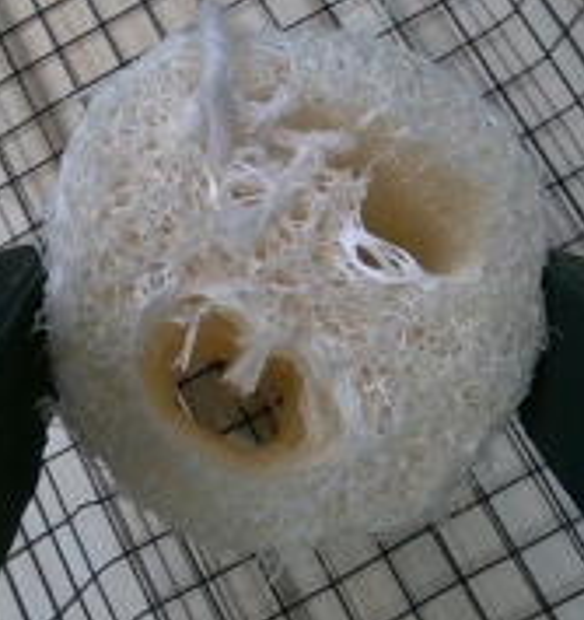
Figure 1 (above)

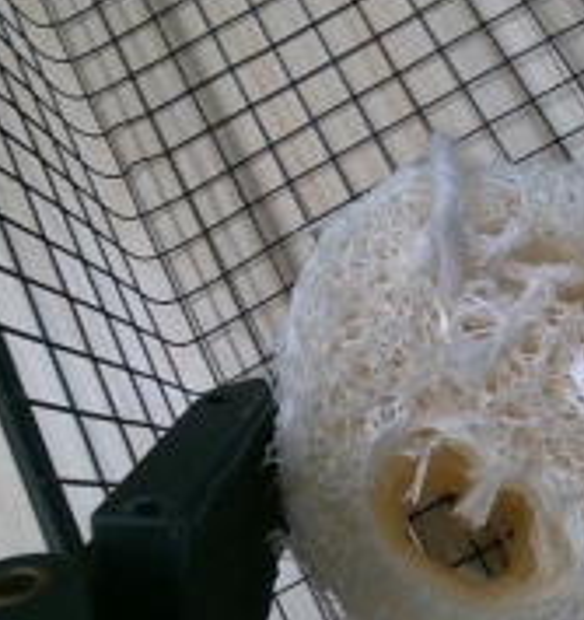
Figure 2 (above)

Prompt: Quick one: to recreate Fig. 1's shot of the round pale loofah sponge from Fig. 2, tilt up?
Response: no

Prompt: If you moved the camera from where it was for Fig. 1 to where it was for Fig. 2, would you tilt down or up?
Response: up

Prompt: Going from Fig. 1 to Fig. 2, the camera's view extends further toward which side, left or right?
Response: left

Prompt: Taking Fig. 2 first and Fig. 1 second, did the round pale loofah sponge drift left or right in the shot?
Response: left

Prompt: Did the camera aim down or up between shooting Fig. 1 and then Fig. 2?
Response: up

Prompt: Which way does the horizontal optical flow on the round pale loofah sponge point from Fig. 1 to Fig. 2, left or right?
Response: right

